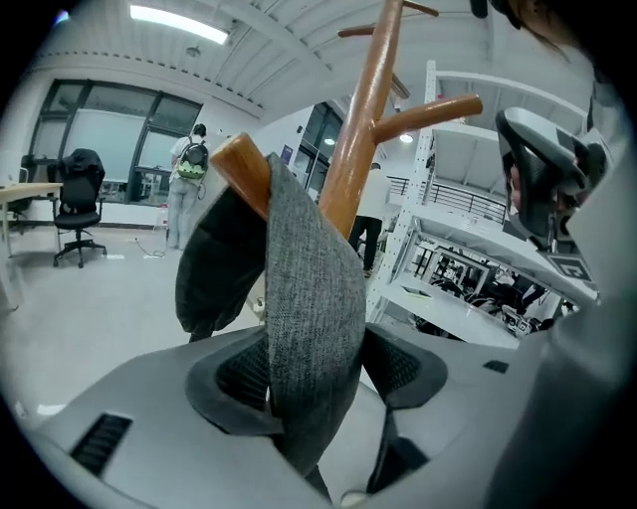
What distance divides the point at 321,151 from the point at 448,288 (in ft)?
15.758

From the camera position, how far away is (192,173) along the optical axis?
130.5 centimetres

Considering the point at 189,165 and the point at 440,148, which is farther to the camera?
the point at 189,165

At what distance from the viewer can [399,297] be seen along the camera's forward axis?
0.533 meters

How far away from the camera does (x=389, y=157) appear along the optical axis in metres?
5.472

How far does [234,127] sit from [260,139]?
60.0cm

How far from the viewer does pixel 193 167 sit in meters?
1.281

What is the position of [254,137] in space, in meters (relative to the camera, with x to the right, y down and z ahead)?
(-1.330, -2.427, 2.537)

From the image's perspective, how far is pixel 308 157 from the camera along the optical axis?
13.074 ft

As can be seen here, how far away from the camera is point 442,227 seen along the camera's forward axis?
1.774 feet

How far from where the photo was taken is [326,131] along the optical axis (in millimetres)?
3963

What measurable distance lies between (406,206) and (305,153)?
14.138 ft

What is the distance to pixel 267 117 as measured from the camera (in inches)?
92.98

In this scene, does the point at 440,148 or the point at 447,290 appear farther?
the point at 447,290

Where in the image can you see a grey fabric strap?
(308, 298)

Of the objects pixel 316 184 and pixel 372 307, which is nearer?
pixel 372 307

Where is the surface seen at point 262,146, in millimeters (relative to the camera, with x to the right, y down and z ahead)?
(-1205, -2318, 2733)

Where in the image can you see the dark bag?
(215, 268)

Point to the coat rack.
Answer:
(358, 130)

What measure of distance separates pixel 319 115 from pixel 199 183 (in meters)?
4.097
